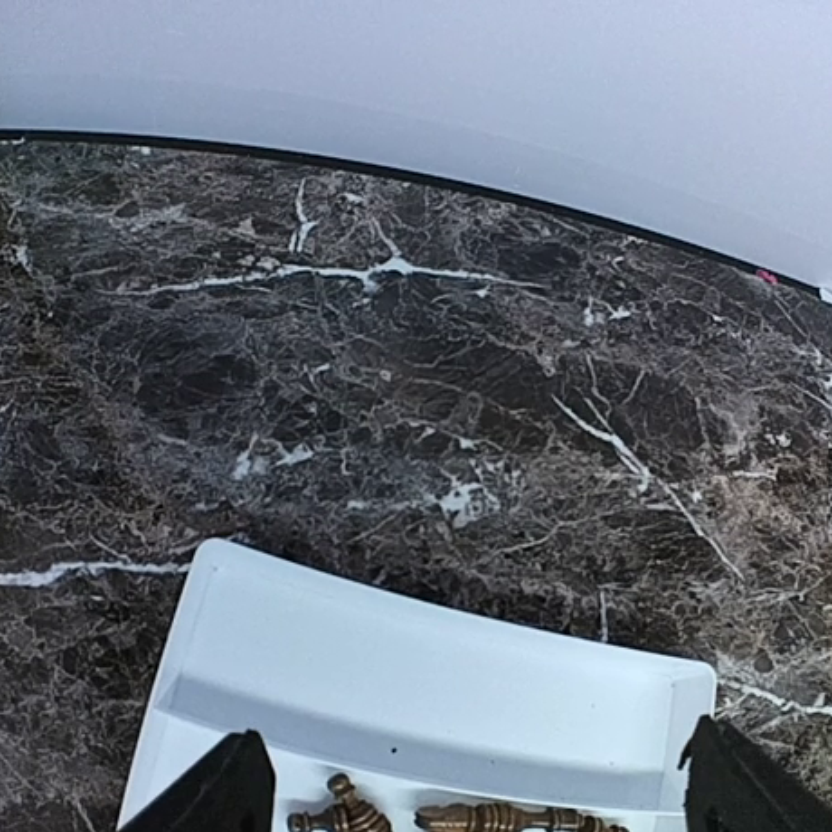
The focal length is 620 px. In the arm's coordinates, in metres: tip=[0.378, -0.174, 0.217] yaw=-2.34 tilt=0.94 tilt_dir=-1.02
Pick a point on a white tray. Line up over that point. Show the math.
White tray: at (434, 704)
Where the gripper would land: (345, 746)
Error right in the picture ~ 0.043 m
Error up in the picture ~ 0.021 m
Picture right, in the arm's axes = (cos(yaw), sin(yaw)) = (cos(-2.34), sin(-2.34)) = (-0.696, -0.718)
Picture up, in the arm's axes = (-sin(yaw), cos(yaw)) = (0.718, -0.696)
Move = error right * picture right + error up * picture up = 0.043 * (-0.696, -0.718) + 0.021 * (0.718, -0.696) = (-0.015, -0.045) m
Goal = tip + move = (0.378, -0.174) + (-0.015, -0.045) = (0.363, -0.219) m
Distance to move = sqrt((-0.015)**2 + (-0.045)**2) = 0.047 m
Lined up before the move (within 0.02 m)? 0.047 >= 0.02, so no
